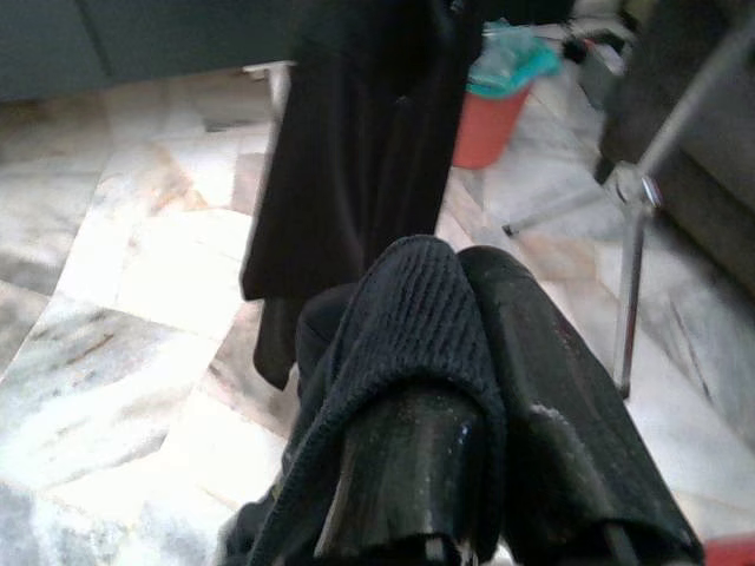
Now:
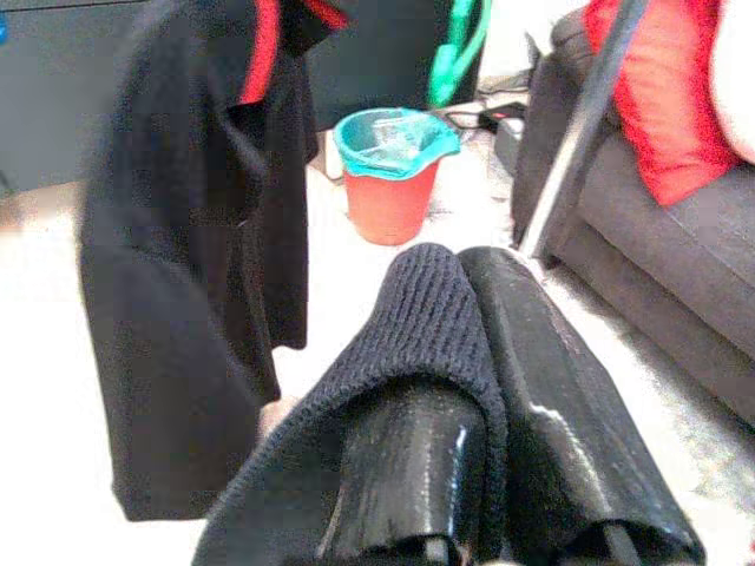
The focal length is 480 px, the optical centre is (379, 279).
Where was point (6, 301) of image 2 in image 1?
[104, 191]
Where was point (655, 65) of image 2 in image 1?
out of view
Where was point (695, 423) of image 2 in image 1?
out of view
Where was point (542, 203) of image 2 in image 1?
[669, 121]
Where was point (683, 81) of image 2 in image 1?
out of view
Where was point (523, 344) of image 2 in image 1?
on the gripper
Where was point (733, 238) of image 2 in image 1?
out of view
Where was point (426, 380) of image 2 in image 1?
on the gripper
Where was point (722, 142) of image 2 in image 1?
out of view
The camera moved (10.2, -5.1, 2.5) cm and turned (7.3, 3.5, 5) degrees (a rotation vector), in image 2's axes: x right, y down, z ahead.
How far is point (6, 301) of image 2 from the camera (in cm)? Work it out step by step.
Same point in image 1: (104, 191)
Lens distortion: small
With the camera's turn undone = (104, 191) rotated by (-7.3, -3.5, -5) degrees = (63, 277)
Parallax in x = 63 - 6 = 57 px
Pixels from centre = 63 - 379 = -316 px
Depth = (focal length · move right - pixels from centre · move ahead) / parallax = (480 · 10.2 - (-316) · 2.5) / 57 = (4896 - (-790)) / 57 = 5686 / 57 = 99.8 cm
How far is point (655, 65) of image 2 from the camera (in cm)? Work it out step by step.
Same point in image 1: out of view, so can't triangulate
Depth ≈ 68.5 cm
